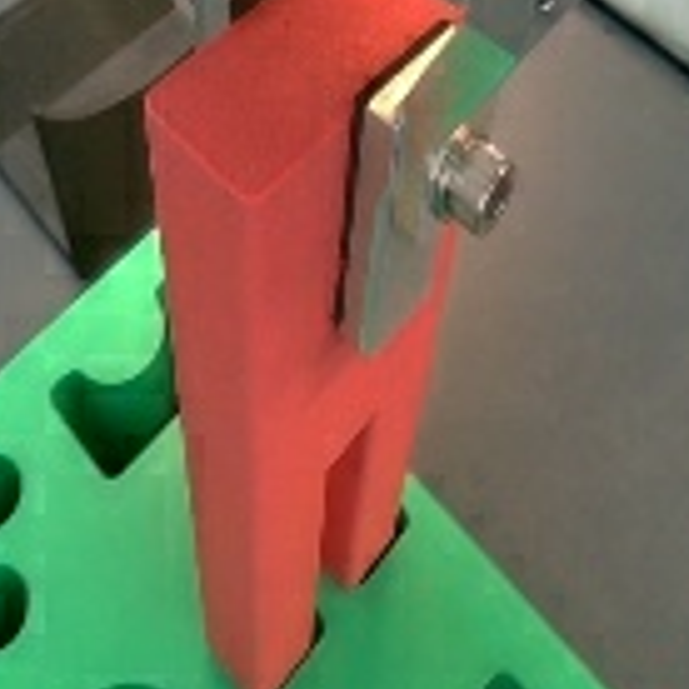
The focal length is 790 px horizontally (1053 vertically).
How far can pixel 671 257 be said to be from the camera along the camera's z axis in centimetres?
37.7

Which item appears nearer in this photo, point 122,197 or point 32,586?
point 32,586

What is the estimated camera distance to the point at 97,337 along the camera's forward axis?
0.923ft

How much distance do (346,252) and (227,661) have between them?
0.403 feet

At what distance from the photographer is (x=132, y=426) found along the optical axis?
0.956 ft

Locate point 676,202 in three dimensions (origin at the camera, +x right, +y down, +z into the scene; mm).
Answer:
(158, -51, 393)

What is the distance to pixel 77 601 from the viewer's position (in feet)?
0.78

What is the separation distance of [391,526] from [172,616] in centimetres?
7.1

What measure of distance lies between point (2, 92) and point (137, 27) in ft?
0.26

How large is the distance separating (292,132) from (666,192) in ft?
1.07

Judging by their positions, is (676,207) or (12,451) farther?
(676,207)

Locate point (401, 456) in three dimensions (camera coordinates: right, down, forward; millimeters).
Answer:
(15, 23, 215)

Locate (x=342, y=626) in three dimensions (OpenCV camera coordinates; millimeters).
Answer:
(-1, 65, 240)

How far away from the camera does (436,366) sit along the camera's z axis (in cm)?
34.4

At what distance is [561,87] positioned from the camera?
0.42m

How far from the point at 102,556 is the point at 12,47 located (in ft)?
0.78

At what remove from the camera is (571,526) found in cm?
31.4

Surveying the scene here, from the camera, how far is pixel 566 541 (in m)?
0.31

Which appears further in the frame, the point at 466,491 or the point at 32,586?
the point at 466,491

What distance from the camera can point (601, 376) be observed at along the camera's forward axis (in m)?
0.35

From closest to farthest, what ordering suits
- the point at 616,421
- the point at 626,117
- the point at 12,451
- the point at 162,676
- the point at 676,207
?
the point at 162,676 < the point at 12,451 < the point at 616,421 < the point at 676,207 < the point at 626,117

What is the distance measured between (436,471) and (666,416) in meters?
0.10

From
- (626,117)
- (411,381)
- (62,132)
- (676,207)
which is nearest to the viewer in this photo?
(411,381)
